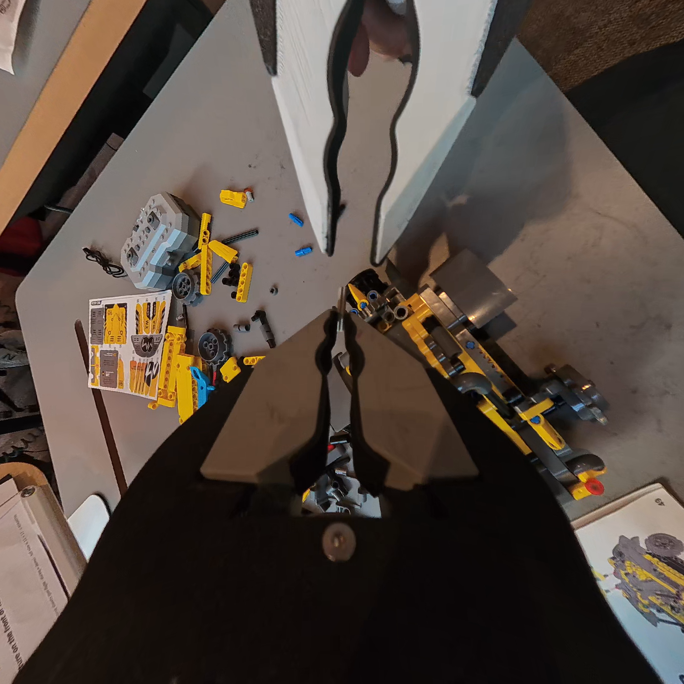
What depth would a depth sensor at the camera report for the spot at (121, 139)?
approximately 504 mm
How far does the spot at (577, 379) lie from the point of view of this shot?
approximately 156 mm
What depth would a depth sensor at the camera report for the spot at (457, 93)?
approximately 93 mm
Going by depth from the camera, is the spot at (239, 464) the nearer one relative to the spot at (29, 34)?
yes
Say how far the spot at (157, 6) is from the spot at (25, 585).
approximately 621 mm
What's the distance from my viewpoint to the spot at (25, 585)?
approximately 290 mm
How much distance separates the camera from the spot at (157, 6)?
approximately 310 mm
